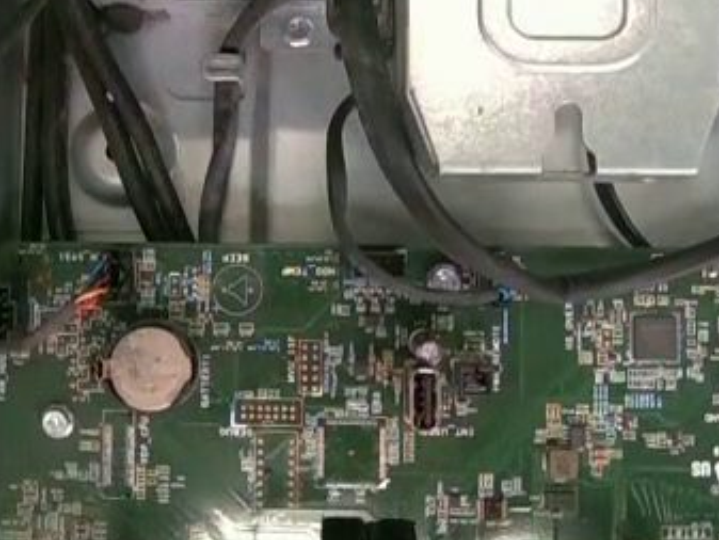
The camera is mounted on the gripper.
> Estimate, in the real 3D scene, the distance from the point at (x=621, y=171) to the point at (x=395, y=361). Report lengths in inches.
About 4 inches.
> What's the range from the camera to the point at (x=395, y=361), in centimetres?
About 21 centimetres.
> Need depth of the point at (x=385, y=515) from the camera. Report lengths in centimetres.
About 21 centimetres.
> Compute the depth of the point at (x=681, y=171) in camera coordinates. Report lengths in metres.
About 0.13 metres.
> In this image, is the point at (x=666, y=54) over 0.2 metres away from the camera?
No.
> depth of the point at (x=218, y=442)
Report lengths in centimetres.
About 21 centimetres.
